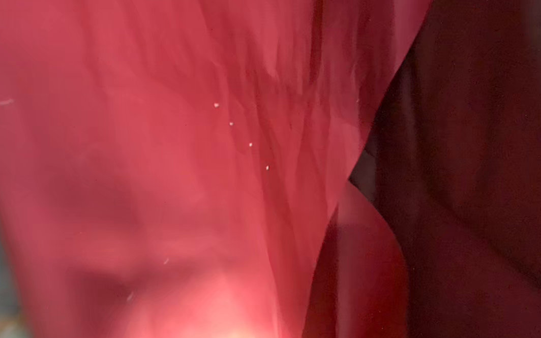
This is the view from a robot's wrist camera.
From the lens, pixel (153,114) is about 5.1 in away.
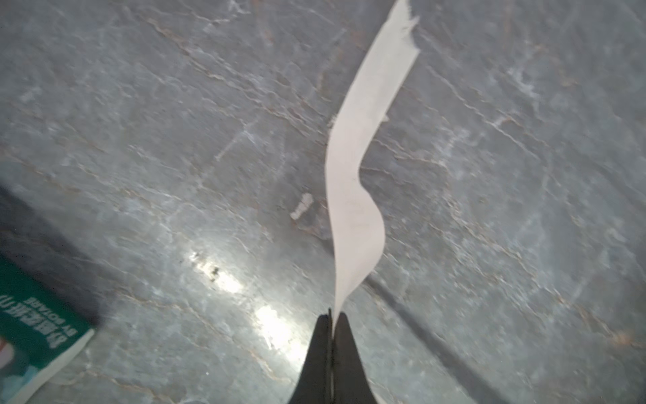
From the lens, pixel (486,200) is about 6.0 in away.
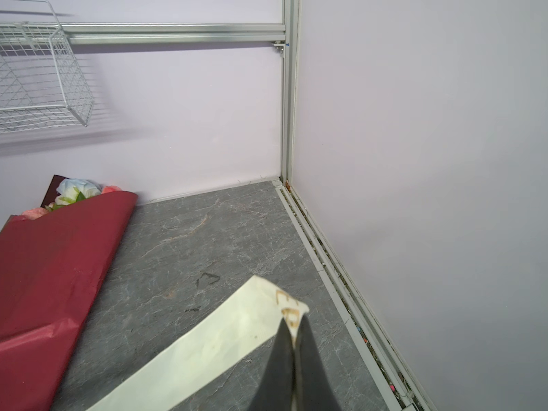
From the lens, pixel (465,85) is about 9.5 in away.
